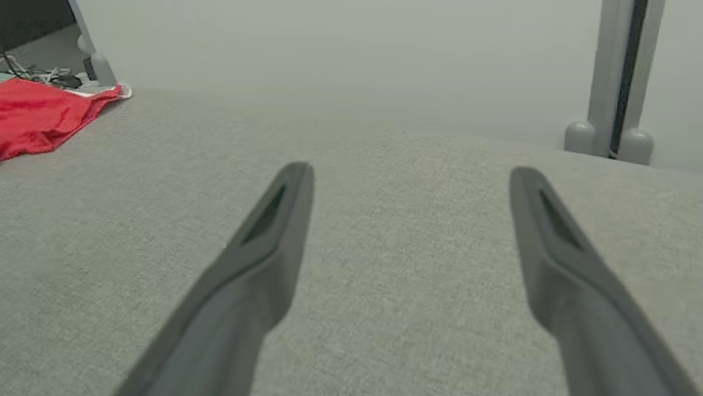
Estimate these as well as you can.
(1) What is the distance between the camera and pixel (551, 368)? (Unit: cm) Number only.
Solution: 22
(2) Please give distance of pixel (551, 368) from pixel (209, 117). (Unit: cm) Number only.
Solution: 40
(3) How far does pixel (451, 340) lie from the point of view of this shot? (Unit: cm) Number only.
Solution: 24
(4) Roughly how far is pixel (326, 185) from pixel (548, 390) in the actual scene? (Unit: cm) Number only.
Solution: 21
